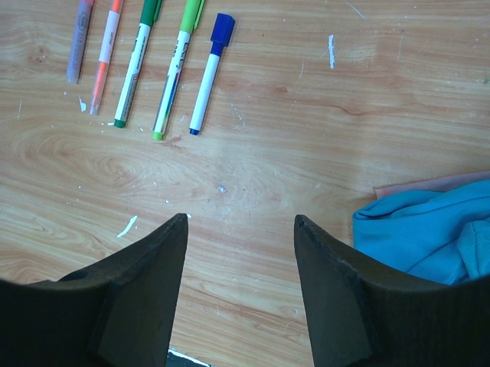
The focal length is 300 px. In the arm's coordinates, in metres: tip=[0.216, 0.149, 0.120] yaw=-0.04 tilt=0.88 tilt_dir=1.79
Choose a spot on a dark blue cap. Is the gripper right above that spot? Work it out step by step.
Dark blue cap: pixel (225, 23)
Going straight down, the gripper lands at: (274, 201)
Gap right in the picture: about -0.039 m
Gap up in the picture: about 0.149 m
Picture right, in the arm's axes = (cos(yaw), sin(yaw)) = (cos(-0.04), sin(-0.04)) = (0.999, -0.040)
Picture up, in the arm's axes = (-sin(yaw), cos(yaw)) = (0.040, 0.999)
Move = gap right * picture right + gap up * picture up = -0.039 * (0.999, -0.040) + 0.149 * (0.040, 0.999) = (-0.033, 0.150) m
Target = tip + move = (0.216, 0.149) + (-0.033, 0.150) = (0.183, 0.299) m
Distance to move = sqrt((-0.033)^2 + 0.150^2) = 0.154 m
Lined up (within 0.02 m)? 0.154 >= 0.02, so no
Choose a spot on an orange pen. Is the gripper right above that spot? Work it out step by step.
Orange pen: pixel (115, 13)
Going straight down, the gripper lands at: (274, 201)
Gap right in the picture: about -0.154 m
Gap up in the picture: about 0.178 m
Picture right, in the arm's axes = (cos(yaw), sin(yaw)) = (cos(-0.04), sin(-0.04)) = (0.999, -0.040)
Picture up, in the arm's axes = (-sin(yaw), cos(yaw)) = (0.040, 0.999)
Move = gap right * picture right + gap up * picture up = -0.154 * (0.999, -0.040) + 0.178 * (0.040, 0.999) = (-0.147, 0.184) m
Target = tip + move = (0.216, 0.149) + (-0.147, 0.184) = (0.069, 0.333) m
Distance to move = sqrt((-0.147)^2 + 0.184^2) = 0.236 m
Lined up (within 0.02 m)? 0.236 >= 0.02, so no
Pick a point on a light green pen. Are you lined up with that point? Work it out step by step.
Light green pen: pixel (189, 14)
Going straight down, the gripper lands at: (274, 201)
Gap right in the picture: about -0.074 m
Gap up in the picture: about 0.162 m
Picture right, in the arm's axes = (cos(yaw), sin(yaw)) = (cos(-0.04), sin(-0.04)) = (0.999, -0.040)
Picture up, in the arm's axes = (-sin(yaw), cos(yaw)) = (0.040, 0.999)
Move = gap right * picture right + gap up * picture up = -0.074 * (0.999, -0.040) + 0.162 * (0.040, 0.999) = (-0.067, 0.165) m
Target = tip + move = (0.216, 0.149) + (-0.067, 0.165) = (0.149, 0.314) m
Distance to move = sqrt((-0.067)^2 + 0.165^2) = 0.178 m
Lined up (within 0.02 m)? 0.178 >= 0.02, so no
